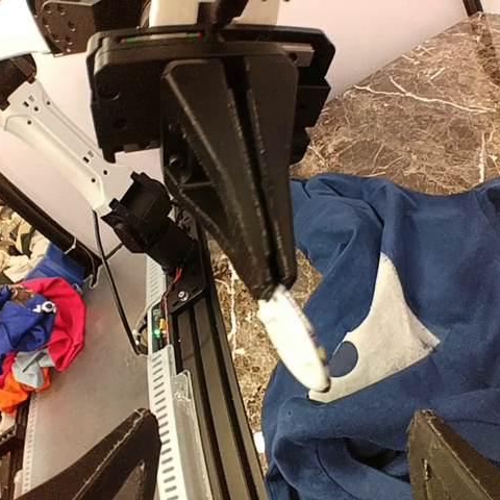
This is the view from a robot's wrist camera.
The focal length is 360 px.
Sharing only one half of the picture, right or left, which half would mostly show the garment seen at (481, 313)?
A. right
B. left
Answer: A
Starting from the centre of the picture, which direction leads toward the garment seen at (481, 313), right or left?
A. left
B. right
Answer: B
